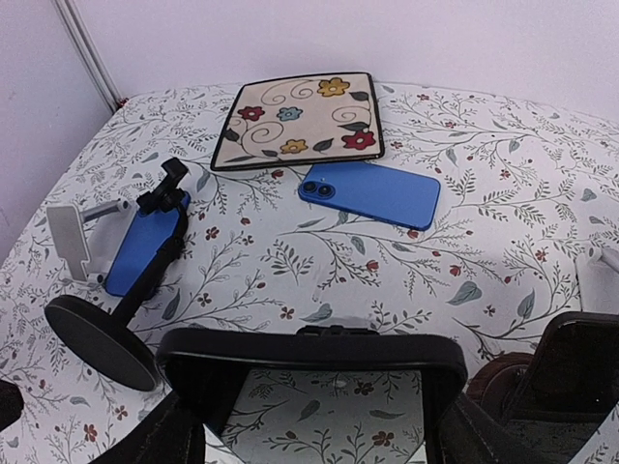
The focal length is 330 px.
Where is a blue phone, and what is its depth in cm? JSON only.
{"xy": [390, 195], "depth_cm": 33.6}
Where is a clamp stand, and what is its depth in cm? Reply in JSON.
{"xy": [98, 335], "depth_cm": 19.2}
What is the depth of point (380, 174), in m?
0.354
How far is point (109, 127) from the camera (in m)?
0.560
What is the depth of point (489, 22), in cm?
35.3
